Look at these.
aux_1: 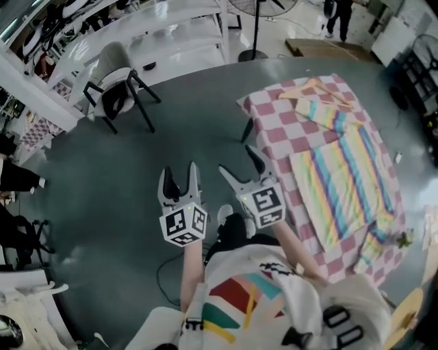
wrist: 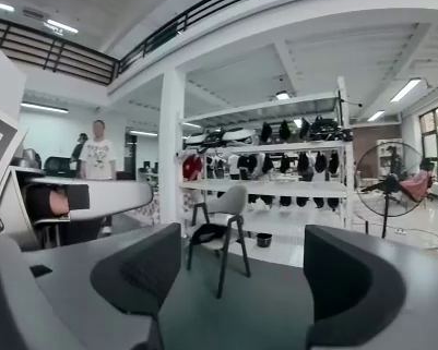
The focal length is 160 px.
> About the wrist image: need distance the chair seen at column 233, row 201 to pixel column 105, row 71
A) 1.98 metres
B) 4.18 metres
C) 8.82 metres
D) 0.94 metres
B)
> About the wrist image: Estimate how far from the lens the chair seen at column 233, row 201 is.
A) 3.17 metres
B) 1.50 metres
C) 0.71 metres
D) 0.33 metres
B)
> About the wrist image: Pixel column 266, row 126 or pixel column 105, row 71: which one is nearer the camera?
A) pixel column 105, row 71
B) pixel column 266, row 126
B)
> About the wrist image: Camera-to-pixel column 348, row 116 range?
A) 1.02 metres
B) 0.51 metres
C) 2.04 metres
A)
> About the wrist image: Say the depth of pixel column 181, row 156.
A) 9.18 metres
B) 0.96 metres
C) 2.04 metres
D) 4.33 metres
C)
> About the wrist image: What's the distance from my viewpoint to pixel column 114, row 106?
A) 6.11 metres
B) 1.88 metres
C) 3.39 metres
C)
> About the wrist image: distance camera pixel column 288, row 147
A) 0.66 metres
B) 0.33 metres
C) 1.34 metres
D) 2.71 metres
C)
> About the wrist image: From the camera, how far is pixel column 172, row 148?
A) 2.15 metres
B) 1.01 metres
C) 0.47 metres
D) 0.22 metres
A)
